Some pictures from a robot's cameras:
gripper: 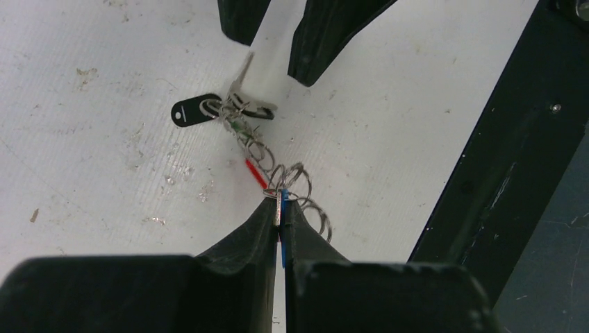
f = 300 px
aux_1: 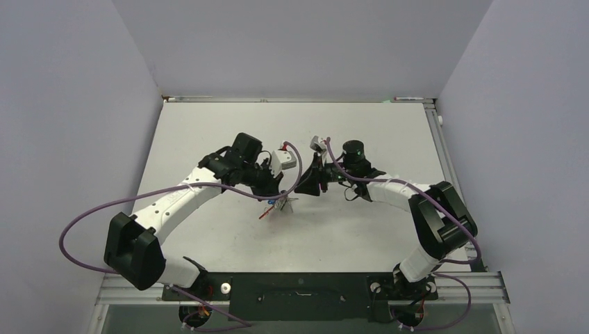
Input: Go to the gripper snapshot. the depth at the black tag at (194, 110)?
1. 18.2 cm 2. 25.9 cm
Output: 2
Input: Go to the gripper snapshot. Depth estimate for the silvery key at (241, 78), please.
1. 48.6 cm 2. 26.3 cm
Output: 2
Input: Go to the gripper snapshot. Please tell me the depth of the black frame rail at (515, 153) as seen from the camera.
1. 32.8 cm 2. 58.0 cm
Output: 1
